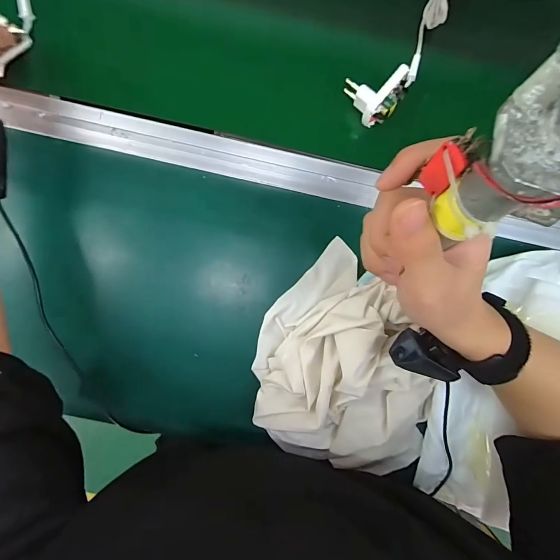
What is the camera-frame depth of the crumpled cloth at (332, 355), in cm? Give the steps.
Edges: (339, 237), (339, 467)
Physical size parallel to the image plane ≈ 24.4 cm
Size in pixels = 467 - 237 = 230 px
Focal length ≈ 350 px
Distance from the camera = focal length × physical size / size in pixels = 350 × 24.4 / 230 = 37.1 cm
